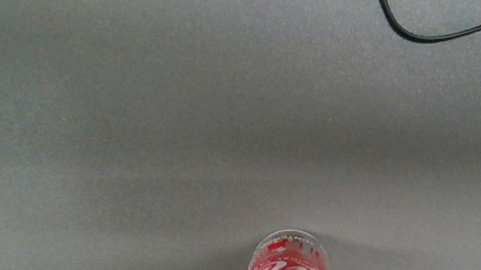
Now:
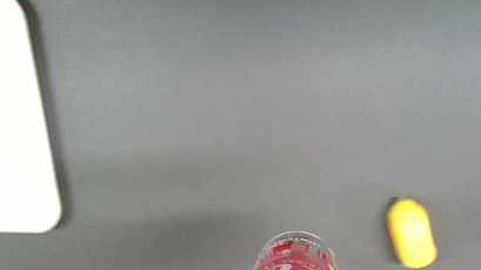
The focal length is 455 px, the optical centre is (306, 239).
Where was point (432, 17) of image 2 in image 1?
[417, 239]
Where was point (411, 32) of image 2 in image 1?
[384, 258]
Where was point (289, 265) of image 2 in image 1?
moved
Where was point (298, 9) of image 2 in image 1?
[207, 219]
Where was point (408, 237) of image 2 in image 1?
out of view
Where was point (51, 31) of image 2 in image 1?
out of view
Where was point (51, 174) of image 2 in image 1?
out of view
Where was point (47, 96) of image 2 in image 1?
out of view
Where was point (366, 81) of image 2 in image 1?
out of view
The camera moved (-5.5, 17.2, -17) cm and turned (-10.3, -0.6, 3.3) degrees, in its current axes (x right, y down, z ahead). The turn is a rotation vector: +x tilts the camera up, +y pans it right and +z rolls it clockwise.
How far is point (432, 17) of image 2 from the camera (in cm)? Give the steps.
In image 1: (417, 239)
Lens distortion: small
Without the rotation = (417, 239) rotated by (10.3, 0.6, -3.3) degrees = (422, 150)
Disparity in y = 150 - 17 = 133 px
Pixels from centre = 150 - 239 = -89 px
Depth = (focal length * move down - pixels from centre * move ahead) / disparity = (455 * 17.2 - (-89) * (-17)) / 133 = (7826 - 1513) / 133 = 6313 / 133 = 47.5 cm
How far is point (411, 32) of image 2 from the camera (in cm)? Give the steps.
In image 1: (384, 258)
Lens distortion: small
Without the rotation = (384, 258) rotated by (10.3, 0.6, -3.3) degrees = (388, 171)
Disparity in y = 171 - 32 = 139 px
Pixels from centre = 171 - 239 = -68 px
Depth = (focal length * move down - pixels from centre * move ahead) / disparity = (455 * 17.2 - (-68) * (-17)) / 139 = (7826 - 1156) / 139 = 6670 / 139 = 48.0 cm
